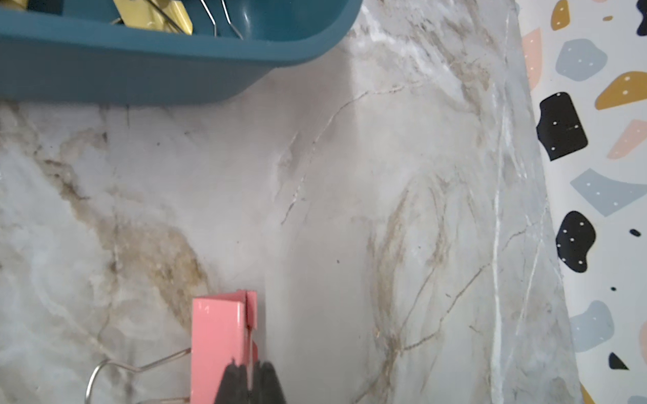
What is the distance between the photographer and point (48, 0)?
0.110 meters

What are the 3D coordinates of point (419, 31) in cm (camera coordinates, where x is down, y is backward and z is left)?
(-11.5, -26.2, -6.6)

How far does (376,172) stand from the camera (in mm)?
213

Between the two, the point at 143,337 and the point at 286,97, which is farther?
the point at 286,97

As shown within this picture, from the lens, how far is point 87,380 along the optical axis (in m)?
0.107

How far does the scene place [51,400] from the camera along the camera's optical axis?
10.0 centimetres

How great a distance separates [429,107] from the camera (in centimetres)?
25.6

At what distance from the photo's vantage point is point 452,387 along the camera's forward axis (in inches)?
8.89

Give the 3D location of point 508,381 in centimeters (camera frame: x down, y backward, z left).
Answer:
(10.9, -26.2, -11.6)

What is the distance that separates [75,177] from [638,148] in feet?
1.348

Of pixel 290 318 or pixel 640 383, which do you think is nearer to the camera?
pixel 290 318

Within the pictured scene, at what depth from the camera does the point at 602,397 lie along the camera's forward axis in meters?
0.348

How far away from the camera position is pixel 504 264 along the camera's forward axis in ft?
0.928

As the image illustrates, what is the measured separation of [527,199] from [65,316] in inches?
13.02

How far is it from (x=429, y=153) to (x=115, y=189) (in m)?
0.196

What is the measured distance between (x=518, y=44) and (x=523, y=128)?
80 millimetres

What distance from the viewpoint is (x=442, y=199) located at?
0.815 ft

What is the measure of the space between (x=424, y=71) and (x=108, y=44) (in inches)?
8.91

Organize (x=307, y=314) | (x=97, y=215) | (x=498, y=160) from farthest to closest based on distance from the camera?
1. (x=498, y=160)
2. (x=307, y=314)
3. (x=97, y=215)

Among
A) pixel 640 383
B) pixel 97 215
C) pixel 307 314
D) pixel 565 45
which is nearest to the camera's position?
pixel 97 215

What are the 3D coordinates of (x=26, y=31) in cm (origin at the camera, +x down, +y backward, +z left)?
(-3.6, -6.4, 6.6)

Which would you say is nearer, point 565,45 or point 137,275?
point 137,275

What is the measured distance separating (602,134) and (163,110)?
0.375 metres
